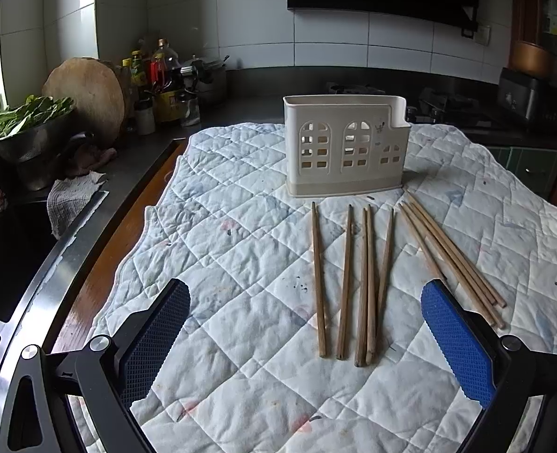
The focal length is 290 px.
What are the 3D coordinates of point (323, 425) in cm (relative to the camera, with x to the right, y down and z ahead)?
(3.0, 15.3, 18.1)

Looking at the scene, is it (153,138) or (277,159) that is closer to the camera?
(277,159)

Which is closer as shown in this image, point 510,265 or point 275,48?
point 510,265

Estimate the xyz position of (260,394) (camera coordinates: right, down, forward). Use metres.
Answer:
(-0.017, 0.137, 0.207)

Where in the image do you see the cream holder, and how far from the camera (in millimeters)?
(345, 146), 390 millimeters

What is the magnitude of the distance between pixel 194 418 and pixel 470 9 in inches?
63.00

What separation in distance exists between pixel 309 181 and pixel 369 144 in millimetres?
105

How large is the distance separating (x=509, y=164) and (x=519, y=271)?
812mm

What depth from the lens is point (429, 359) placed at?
0.214m

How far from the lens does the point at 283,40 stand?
1037 millimetres

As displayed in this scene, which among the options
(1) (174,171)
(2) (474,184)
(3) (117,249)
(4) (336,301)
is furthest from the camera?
(1) (174,171)

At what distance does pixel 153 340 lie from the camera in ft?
0.265

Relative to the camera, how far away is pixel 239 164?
21.27 inches

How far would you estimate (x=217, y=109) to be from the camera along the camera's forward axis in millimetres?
984

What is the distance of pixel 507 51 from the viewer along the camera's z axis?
947 millimetres

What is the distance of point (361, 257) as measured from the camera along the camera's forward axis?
323mm

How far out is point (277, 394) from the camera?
0.207 metres

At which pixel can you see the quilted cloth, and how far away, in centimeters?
(256, 390), 21.1 centimeters

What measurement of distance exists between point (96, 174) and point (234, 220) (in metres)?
0.419
